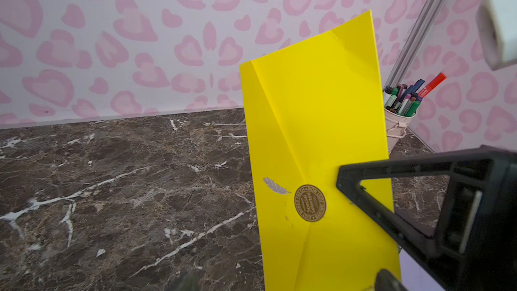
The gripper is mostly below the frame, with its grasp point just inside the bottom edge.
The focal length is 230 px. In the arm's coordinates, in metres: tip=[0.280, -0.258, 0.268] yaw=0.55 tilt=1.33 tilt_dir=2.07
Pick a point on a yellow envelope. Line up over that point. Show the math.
Yellow envelope: at (311, 88)
Where the gripper would land: below the image
Gap right in the image ≈ 0.009 m
Gap up in the image ≈ 0.097 m
Image right, in the arm's axes = (cos(yaw), sin(yaw)) = (cos(0.55), sin(0.55)) = (0.853, 0.523)
Image up, in the arm's axes = (-sin(yaw), cos(yaw)) = (-0.523, 0.853)
Move = gap right × image right + gap up × image up = 0.009 × (0.853, 0.523) + 0.097 × (-0.523, 0.853) = (-0.043, 0.087) m
New position = tip + move = (0.280, -0.258) + (-0.043, 0.087) = (0.237, -0.171) m
Length of the move = √((-0.043)² + 0.087²) = 0.097 m
Already lined up (within 0.02 m)? 0.097 ≥ 0.02, so no
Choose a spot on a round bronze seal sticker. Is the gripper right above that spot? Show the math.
Round bronze seal sticker: at (309, 198)
Where the gripper would land: below the image
Gap right in the image ≈ 0.021 m
Gap up in the image ≈ 0.060 m
Image right, in the arm's axes = (cos(yaw), sin(yaw)) = (cos(0.55), sin(0.55)) = (0.853, 0.523)
Image up, in the arm's axes = (-sin(yaw), cos(yaw)) = (-0.523, 0.853)
Move = gap right × image right + gap up × image up = 0.021 × (0.853, 0.523) + 0.060 × (-0.523, 0.853) = (-0.013, 0.062) m
New position = tip + move = (0.280, -0.258) + (-0.013, 0.062) = (0.267, -0.196) m
Length of the move = √((-0.013)² + 0.062²) = 0.063 m
Lined up (within 0.02 m)? 0.063 ≥ 0.02, so no
